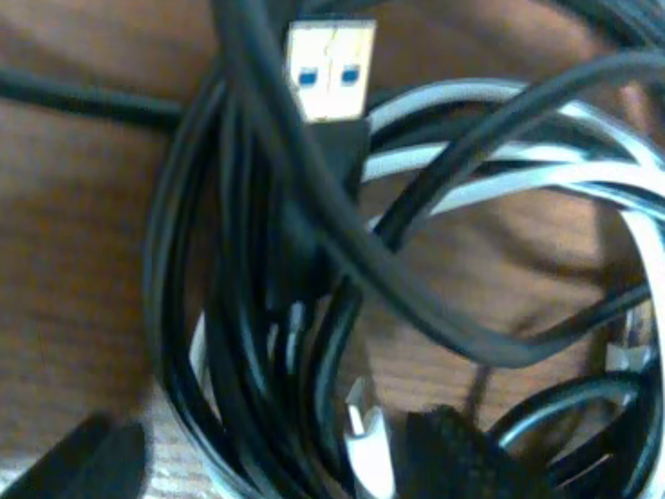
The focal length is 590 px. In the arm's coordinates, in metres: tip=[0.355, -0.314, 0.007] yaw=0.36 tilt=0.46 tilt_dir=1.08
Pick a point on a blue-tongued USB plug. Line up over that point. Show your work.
Blue-tongued USB plug: at (331, 64)
Spot straight below the gripper: (266, 445)
Gap right in the image ≈ 0.007 m
Gap up in the image ≈ 0.059 m
Image right, in the arm's axes = (cos(yaw), sin(yaw)) = (cos(0.36), sin(0.36)) = (0.936, 0.352)
Image up, in the arm's axes = (-sin(yaw), cos(yaw)) = (-0.352, 0.936)
Move = gap right × image right + gap up × image up = 0.007 × (0.936, 0.352) + 0.059 × (-0.352, 0.936) = (-0.014, 0.058) m
Goal = tip + move = (0.355, -0.314) + (-0.014, 0.058) = (0.341, -0.256) m
Length of the move = √((-0.014)² + 0.058²) = 0.060 m
Already lined up (within 0.02 m)? 0.060 ≥ 0.02, so no
